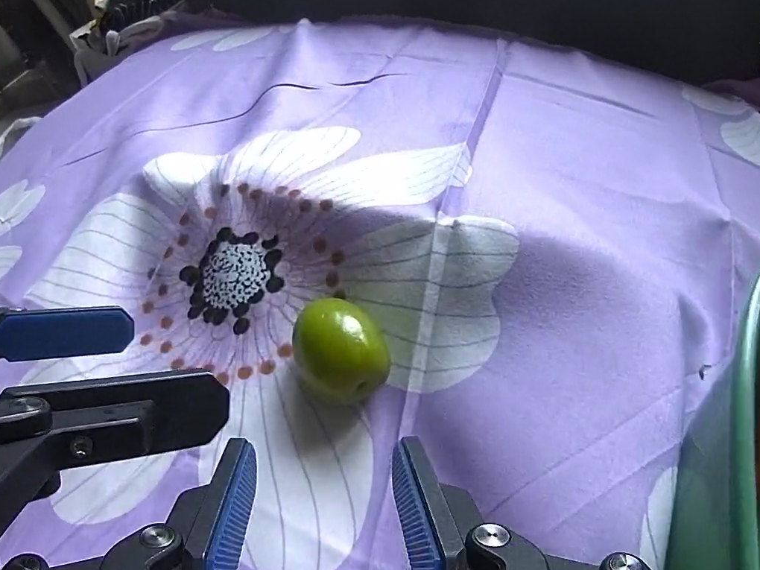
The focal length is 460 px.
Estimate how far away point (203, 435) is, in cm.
10.1
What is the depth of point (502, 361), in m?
0.150
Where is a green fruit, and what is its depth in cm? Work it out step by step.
Position in the image: (340, 350)
Opposite edges: (324, 297), (356, 403)
Size in the image = √((356 - 324)² + (403 - 297)²) = 111 px
True size ≈ 3.9 cm
Distance = focal length · true size / size in the image = 460 · 3.9 / 111 = 16.2 cm
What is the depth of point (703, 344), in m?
0.145
